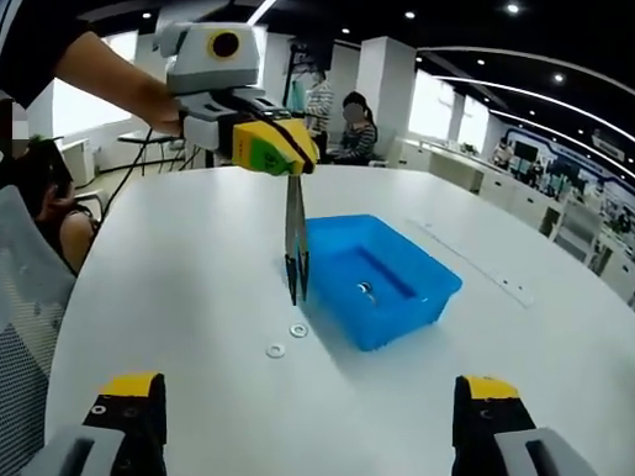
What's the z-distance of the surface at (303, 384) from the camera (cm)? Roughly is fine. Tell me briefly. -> Measured from the camera, the surface at (303, 384) is 17 cm away.
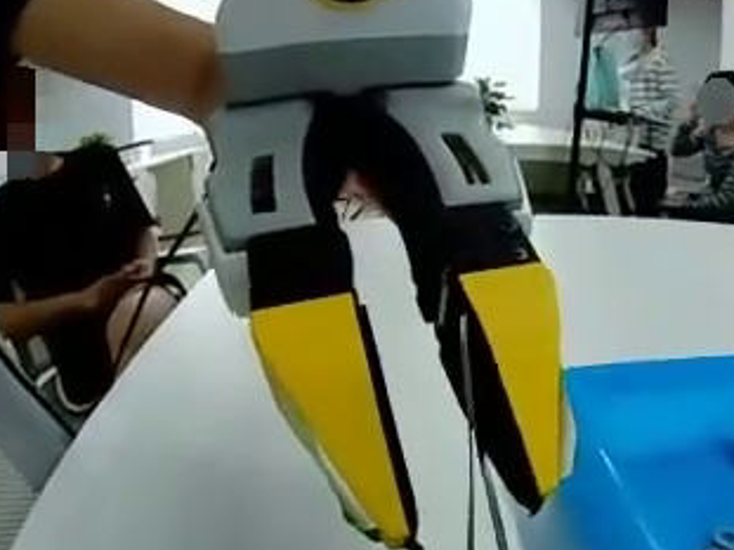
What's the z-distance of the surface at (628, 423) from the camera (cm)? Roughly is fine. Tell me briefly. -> Measured from the camera, the surface at (628, 423) is 20 cm away.
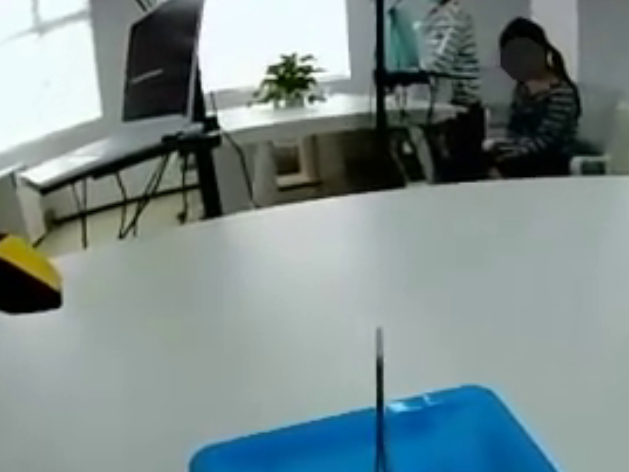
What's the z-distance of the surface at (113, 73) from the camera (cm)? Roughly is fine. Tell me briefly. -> Measured from the camera, the surface at (113, 73) is 405 cm away.
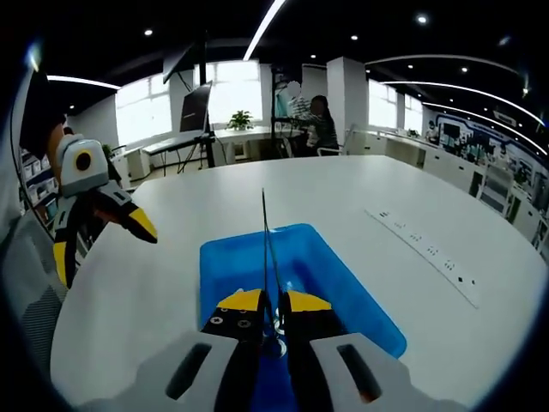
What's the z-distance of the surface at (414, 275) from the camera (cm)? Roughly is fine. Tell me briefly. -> Measured from the camera, the surface at (414, 275) is 17 cm away.
